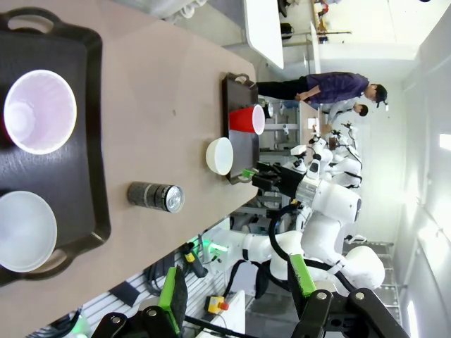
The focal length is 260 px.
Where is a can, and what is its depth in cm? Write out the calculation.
Location: (155, 196)
Edge pixels: (153, 209), (157, 184)
Size in the image = √((157 - 153)² + (209 - 184)²) = 25 px
Real size ≈ 5.3 cm
Depth = focal length · real size / size in the image = 260 · 5.3 / 25 = 55.1 cm
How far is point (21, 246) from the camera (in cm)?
30.2
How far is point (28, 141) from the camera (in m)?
0.303
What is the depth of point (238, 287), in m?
1.637
